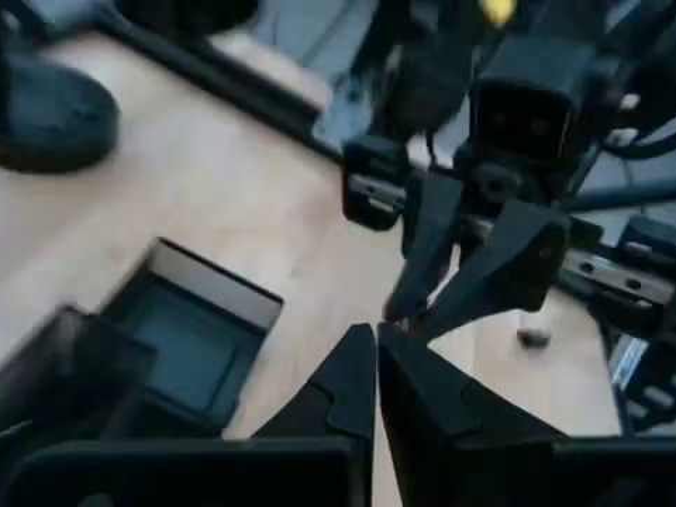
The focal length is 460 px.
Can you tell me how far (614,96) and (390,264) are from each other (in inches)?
12.11

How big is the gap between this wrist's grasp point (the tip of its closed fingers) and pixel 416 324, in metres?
0.084

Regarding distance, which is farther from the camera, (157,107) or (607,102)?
(157,107)

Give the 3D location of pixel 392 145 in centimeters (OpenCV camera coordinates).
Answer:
(2.9, -5.9, 25.1)

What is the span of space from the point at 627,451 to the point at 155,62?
1.989ft

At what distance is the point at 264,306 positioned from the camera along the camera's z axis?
33.9cm

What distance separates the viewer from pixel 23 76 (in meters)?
0.392

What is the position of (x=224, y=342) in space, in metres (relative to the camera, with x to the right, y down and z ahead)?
(-0.087, 0.068, 0.346)

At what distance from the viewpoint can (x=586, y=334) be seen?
56.2 cm

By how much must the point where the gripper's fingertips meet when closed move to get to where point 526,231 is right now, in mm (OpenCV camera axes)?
(73, -30, 89)

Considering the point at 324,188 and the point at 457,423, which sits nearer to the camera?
the point at 457,423

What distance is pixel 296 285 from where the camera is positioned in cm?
41.6

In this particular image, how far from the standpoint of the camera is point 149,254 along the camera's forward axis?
32.2cm

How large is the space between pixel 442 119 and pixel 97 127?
1.124 ft

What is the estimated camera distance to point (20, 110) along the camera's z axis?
369mm

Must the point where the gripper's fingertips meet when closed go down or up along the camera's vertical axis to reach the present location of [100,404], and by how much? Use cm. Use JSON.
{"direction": "down", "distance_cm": 6.4}

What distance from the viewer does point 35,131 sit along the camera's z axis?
1.191 feet

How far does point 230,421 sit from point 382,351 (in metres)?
0.252

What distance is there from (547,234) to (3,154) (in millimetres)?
396

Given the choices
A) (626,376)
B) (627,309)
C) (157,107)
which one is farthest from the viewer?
(626,376)

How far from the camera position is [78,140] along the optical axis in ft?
1.234

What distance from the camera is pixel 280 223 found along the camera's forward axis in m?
0.459

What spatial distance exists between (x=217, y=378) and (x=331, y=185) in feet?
0.918

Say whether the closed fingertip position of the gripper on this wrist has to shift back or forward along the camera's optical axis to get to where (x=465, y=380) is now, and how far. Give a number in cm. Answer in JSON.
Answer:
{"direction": "back", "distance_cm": 3.6}

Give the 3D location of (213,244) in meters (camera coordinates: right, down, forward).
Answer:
(-0.111, -0.008, 0.405)

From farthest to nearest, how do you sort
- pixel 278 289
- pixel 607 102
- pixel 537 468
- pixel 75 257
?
1. pixel 278 289
2. pixel 75 257
3. pixel 607 102
4. pixel 537 468

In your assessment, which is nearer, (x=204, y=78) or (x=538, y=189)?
(x=538, y=189)
